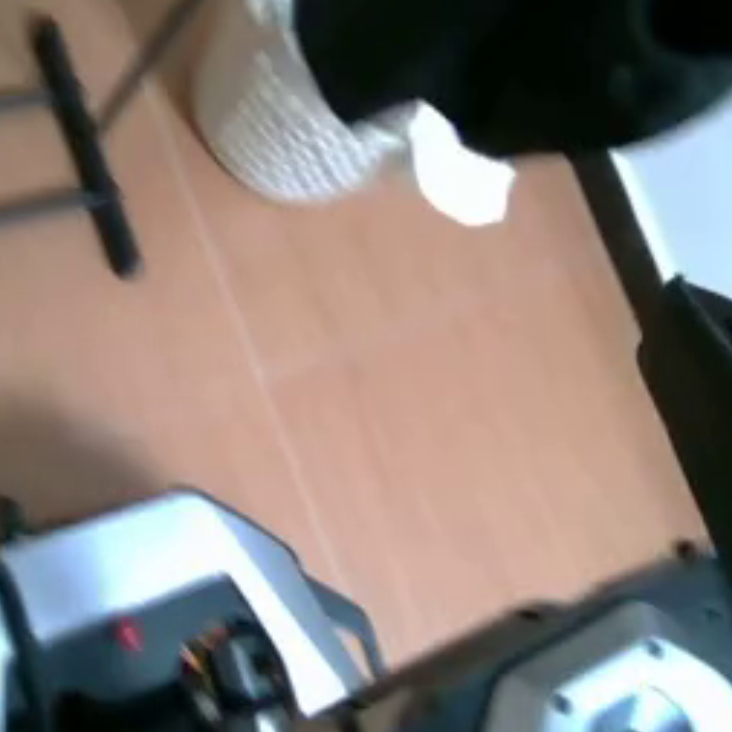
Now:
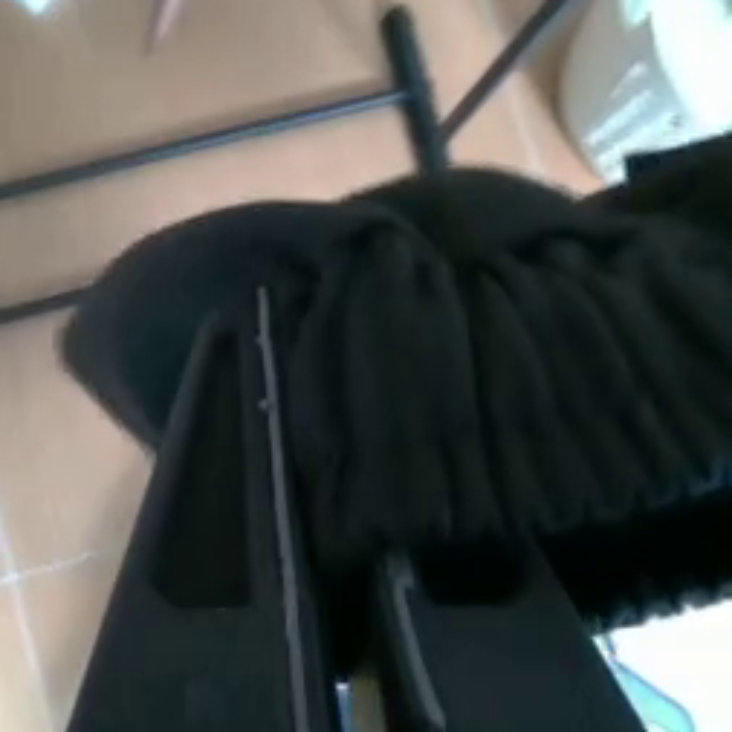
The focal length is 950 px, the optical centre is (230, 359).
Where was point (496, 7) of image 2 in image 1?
[131, 29]
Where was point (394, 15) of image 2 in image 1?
[44, 28]
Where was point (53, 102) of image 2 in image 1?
out of view
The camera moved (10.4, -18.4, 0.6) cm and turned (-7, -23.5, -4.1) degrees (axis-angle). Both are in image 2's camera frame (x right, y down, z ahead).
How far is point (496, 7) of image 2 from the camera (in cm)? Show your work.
In image 1: (131, 29)
Lens distortion: small
Without the rotation = (131, 29) rotated by (7, 23.5, 4.1) degrees = (568, -122)
Disparity in y = -122 - 7 = -129 px
Pixels from centre = -122 - 359 = -481 px
Depth = (focal length · move down - pixels from centre · move ahead) / disparity = (950 · (-18.4) - (-481) · 0.6) / (-129) = (-17480 - (-288.6)) / (-129) = -17191.4 / (-129) = 133.3 cm
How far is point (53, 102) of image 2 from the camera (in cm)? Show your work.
In image 1: out of view, so can't triangulate
Depth by eye ≈ 130.0 cm
